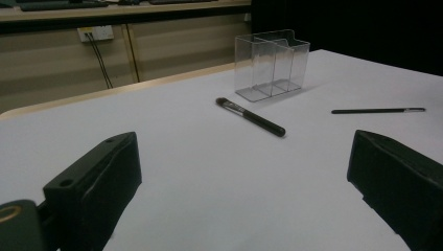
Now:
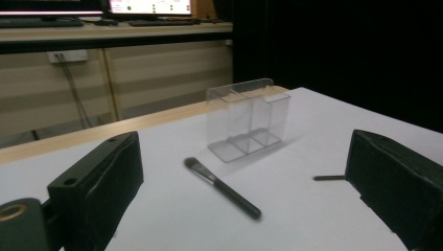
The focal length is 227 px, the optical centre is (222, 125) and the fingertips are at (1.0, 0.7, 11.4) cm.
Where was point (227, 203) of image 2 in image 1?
[255, 127]
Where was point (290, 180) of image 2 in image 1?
[310, 113]
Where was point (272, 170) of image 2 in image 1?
[293, 108]
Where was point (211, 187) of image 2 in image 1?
[240, 118]
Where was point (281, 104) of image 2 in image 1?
[301, 51]
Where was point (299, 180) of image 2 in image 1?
[318, 113]
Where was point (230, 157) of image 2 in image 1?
[256, 98]
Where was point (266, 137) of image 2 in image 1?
[288, 85]
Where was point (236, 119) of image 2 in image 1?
[260, 71]
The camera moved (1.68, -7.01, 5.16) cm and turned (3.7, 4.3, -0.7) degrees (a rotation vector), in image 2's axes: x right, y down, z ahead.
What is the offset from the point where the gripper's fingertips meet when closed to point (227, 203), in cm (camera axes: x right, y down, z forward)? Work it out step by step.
Same point in image 1: (255, 127)
Lens distortion: small
With the camera's turn undone = (255, 127) rotated by (-3.7, -4.3, 0.7) degrees = (238, 142)
Disparity in y = 142 - 203 = -61 px
Pixels from centre = 142 - 125 = 17 px
Depth = (focal length · move down - pixels from centre · move ahead) / disparity = (227 · (-7.01) - 17 · 5.16) / (-61) = (-1591.27 - 87.72) / (-61) = -1678.99 / (-61) = 27.5 cm
Right of the camera = (x - centre x) · depth / focal length = (227 - 222) · 27.5 / 227 = 0.6 cm
Down from the camera = (y - centre y) · depth / focal length = (203 - 125) · 27.5 / 227 = 9.4 cm
Offset = (right, down, depth) - fingertips = (0.6, 9.4, 27.5) - (1.0, 0.7, 11.4) = (-0.4, 8.7, 16.1) cm
Would the fingertips close on that exact spot? no
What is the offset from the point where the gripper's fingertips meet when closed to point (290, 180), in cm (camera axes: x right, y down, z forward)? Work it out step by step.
Same point in image 1: (310, 113)
Lens distortion: small
With the camera's turn undone = (310, 113) rotated by (-3.7, -4.3, 0.7) degrees = (291, 129)
Disparity in y = 129 - 180 = -51 px
Pixels from centre = 129 - 125 = 4 px
Depth = (focal length · move down - pixels from centre · move ahead) / disparity = (227 · (-7.01) - 4 · 5.16) / (-51) = (-1591.27 - 20.64) / (-51) = -1611.91 / (-51) = 31.6 cm
Right of the camera = (x - centre x) · depth / focal length = (290 - 222) · 31.6 / 227 = 9.5 cm
Down from the camera = (y - centre y) · depth / focal length = (180 - 125) · 31.6 / 227 = 7.7 cm
Offset = (right, down, depth) - fingertips = (9.5, 7.7, 31.6) - (1.0, 0.7, 11.4) = (8.5, 7.0, 20.2) cm
Would the fingertips close on that exact spot? no
